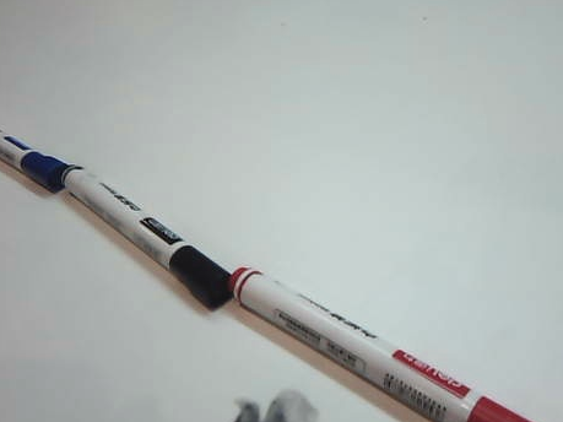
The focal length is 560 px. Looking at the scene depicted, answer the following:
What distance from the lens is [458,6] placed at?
0.438 metres

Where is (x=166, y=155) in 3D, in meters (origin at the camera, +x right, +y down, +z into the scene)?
(-0.071, -0.034, 0.348)

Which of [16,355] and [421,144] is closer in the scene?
[16,355]

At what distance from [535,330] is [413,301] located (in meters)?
0.048

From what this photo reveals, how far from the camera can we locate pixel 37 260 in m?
0.294

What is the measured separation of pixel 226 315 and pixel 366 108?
17.0 cm

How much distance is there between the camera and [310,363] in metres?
0.220

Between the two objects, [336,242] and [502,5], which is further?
[502,5]

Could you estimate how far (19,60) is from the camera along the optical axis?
496mm

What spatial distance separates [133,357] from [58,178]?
0.142m

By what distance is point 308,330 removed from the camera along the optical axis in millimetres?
224

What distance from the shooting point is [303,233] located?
27.5cm

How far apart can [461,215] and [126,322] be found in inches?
6.38

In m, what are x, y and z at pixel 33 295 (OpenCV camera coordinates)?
(-0.117, 0.040, 0.275)

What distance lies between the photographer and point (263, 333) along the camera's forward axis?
0.234 meters

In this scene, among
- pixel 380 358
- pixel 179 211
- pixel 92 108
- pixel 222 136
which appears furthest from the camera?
pixel 92 108

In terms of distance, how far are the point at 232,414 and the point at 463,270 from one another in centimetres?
11.3

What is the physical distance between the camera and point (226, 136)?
352 millimetres

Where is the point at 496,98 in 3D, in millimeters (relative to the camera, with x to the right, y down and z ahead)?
(132, -69, 333)

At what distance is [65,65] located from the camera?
0.472 m

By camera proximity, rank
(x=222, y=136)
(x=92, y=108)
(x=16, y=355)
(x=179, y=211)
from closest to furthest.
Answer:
(x=16, y=355) → (x=179, y=211) → (x=222, y=136) → (x=92, y=108)

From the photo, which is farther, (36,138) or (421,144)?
(36,138)

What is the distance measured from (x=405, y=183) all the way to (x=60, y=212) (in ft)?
0.625
